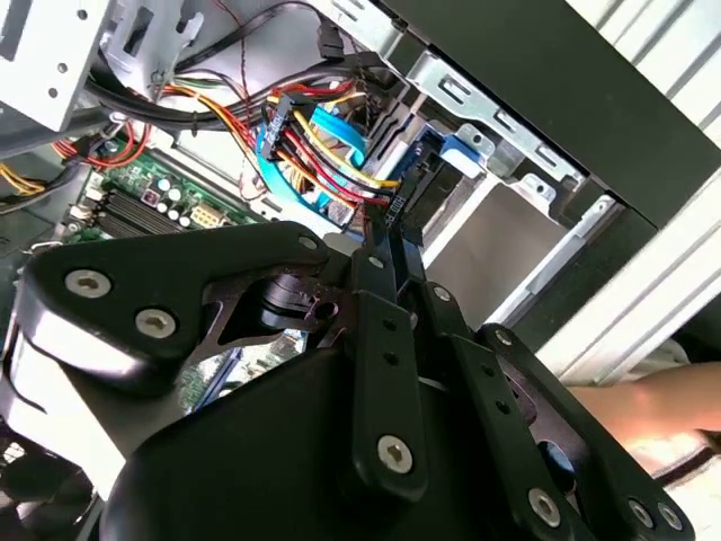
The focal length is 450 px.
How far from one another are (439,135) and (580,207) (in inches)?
2.56

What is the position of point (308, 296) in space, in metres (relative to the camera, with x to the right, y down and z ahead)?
(-0.012, 0.007, 0.109)

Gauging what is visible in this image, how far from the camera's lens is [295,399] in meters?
0.074

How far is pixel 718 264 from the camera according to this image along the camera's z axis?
390 mm

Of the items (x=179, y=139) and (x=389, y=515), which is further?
(x=179, y=139)

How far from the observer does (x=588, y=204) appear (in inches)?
7.14

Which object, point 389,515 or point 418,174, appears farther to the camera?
point 418,174

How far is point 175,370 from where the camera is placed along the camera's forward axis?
0.068 m

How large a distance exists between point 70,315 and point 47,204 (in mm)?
340

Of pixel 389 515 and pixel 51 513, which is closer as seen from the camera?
pixel 389 515

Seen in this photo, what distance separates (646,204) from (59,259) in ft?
0.646

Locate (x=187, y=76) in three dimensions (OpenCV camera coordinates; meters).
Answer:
(-0.117, -0.131, 0.302)

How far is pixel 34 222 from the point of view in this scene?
1.097 ft

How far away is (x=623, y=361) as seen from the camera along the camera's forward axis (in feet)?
1.427

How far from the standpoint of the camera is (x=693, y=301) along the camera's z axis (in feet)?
1.335

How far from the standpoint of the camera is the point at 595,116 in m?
0.162

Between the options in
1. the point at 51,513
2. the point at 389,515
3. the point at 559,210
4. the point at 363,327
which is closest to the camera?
the point at 389,515

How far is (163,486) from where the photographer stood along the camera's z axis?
0.173ft

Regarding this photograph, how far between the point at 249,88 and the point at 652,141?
24.7cm

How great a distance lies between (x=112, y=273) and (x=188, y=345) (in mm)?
19

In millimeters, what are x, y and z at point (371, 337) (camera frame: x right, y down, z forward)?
(2, 13, 86)

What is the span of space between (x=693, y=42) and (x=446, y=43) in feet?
0.902

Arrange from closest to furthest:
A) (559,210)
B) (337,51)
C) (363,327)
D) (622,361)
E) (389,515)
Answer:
(389,515) → (363,327) → (559,210) → (337,51) → (622,361)
